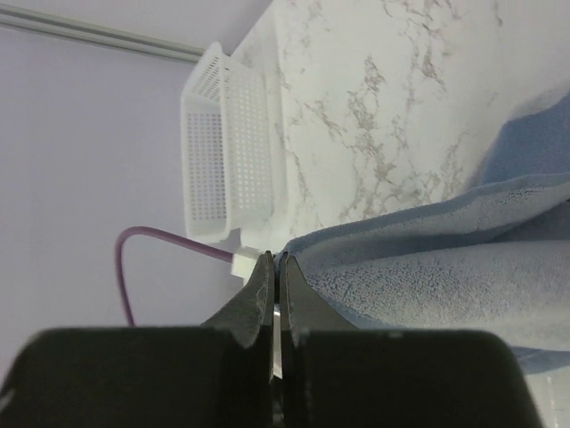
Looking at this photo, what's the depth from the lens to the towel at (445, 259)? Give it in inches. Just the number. 7.3
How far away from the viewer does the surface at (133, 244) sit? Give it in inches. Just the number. 28.9
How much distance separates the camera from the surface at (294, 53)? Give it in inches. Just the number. 22.8
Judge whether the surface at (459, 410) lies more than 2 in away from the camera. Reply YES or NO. NO
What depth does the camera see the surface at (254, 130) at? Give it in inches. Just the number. 25.1
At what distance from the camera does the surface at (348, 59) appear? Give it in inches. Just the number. 18.3
